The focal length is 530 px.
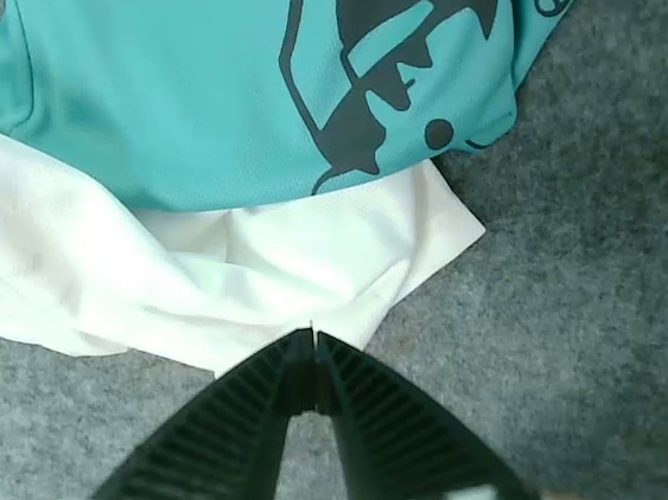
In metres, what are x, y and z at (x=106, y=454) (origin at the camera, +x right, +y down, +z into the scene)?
(-0.100, 0.090, 0.238)

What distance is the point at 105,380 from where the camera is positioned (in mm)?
233

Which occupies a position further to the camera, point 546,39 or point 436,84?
point 546,39

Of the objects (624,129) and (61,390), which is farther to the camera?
(61,390)

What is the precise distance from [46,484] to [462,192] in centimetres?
22.3

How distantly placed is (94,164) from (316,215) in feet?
0.24

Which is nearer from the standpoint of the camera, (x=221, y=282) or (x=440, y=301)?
(x=221, y=282)

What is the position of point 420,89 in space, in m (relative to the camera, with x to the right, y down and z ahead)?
(0.027, -0.050, 0.166)

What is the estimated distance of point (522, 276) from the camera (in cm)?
20.3

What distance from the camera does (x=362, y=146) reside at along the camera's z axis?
17.1 centimetres

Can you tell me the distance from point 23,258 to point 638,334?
0.21 m

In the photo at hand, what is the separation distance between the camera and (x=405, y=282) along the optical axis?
19.9 centimetres

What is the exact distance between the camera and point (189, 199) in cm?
17.7

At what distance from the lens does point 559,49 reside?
0.19m

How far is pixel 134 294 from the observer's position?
0.17 m

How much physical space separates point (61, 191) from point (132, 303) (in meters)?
0.04

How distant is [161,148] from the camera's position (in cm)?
17.7
